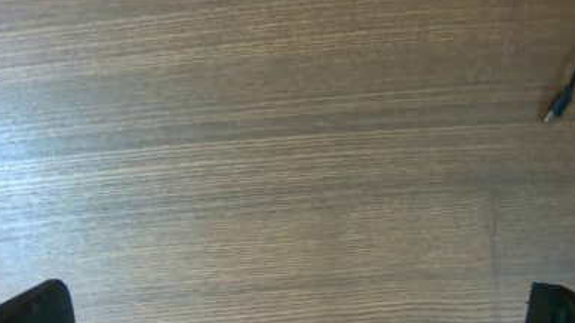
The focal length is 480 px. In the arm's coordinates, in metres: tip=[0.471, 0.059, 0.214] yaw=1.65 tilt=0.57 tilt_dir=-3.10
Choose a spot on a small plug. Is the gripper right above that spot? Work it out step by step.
Small plug: pixel (563, 100)
Going straight down, the gripper lands at: (299, 232)
Gap right in the image ≈ 0.178 m
Gap up in the image ≈ 0.088 m
Image right, in the arm's axes = (cos(yaw), sin(yaw)) = (cos(1.65), sin(1.65)) = (-0.079, 0.997)
Image up, in the arm's axes = (-sin(yaw), cos(yaw)) = (-0.997, -0.079)
Move = gap right · image right + gap up · image up = 0.178 · (-0.079, 0.997) + 0.088 · (-0.997, -0.079) = (-0.102, 0.171) m
Goal = tip + move = (0.471, 0.059) + (-0.102, 0.171) = (0.369, 0.230) m
Distance to move = √((-0.102)² + 0.171²) = 0.199 m
Lined up (within 0.02 m)? 0.199 ≥ 0.02, so no
